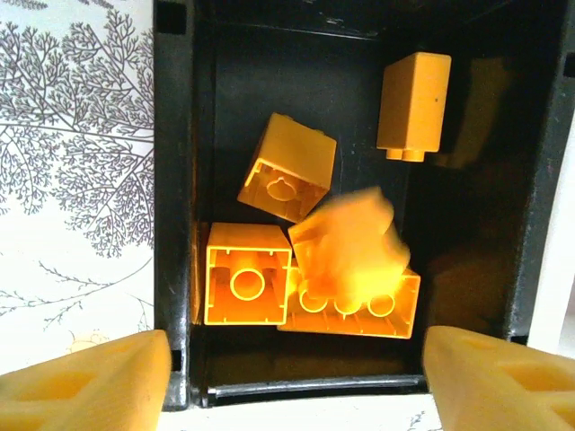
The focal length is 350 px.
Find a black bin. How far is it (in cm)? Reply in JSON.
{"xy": [175, 180], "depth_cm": 8.9}
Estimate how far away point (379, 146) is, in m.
0.17
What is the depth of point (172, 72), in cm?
8.3
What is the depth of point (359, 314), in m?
0.17
